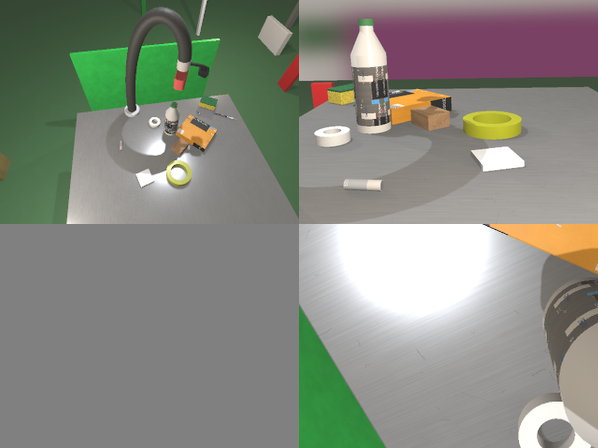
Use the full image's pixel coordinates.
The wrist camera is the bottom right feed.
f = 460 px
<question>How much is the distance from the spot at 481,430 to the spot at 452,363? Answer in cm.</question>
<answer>6.6 centimeters</answer>
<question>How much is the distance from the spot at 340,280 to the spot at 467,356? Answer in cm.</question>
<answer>11.7 centimeters</answer>
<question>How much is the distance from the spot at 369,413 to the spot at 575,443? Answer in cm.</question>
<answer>17.9 centimeters</answer>
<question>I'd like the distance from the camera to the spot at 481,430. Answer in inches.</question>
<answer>Around 15.8 inches.</answer>
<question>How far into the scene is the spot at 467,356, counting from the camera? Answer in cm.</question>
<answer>38.6 centimeters from the camera.</answer>
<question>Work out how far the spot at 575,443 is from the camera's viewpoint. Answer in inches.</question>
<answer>It's roughly 14.7 inches from the lens.</answer>
